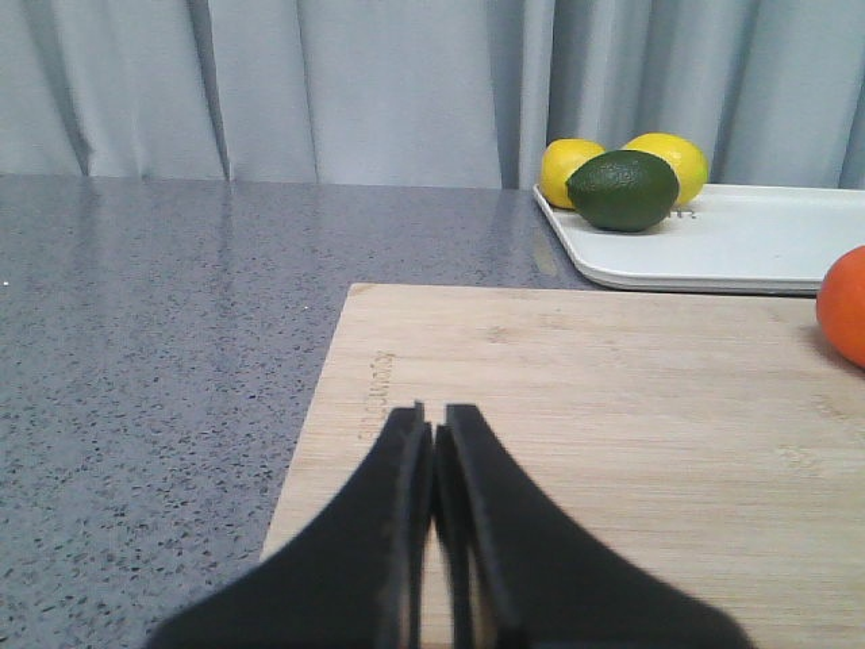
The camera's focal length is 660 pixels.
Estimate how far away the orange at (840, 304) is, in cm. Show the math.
Physical span ≈ 4.8 cm
Opposite edges: (840, 257), (840, 354)
Apparent span = 354 − 257 = 97 px
Distance from the camera = focal length × physical span ÷ apparent span = 660 × 4.8 ÷ 97 = 32.7 cm
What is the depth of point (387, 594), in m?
0.06
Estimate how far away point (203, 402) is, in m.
0.29
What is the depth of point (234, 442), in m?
0.26
